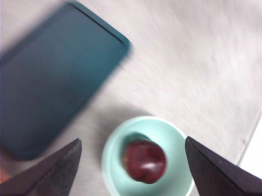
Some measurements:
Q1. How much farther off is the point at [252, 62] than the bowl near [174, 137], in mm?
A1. ~103 mm

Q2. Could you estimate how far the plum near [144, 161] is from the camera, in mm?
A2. ~236 mm

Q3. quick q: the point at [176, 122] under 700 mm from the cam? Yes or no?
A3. yes

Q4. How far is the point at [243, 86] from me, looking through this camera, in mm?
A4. ~353 mm

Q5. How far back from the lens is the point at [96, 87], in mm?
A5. ~307 mm

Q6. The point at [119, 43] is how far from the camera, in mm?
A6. ~338 mm

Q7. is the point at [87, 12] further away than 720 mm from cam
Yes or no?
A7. no

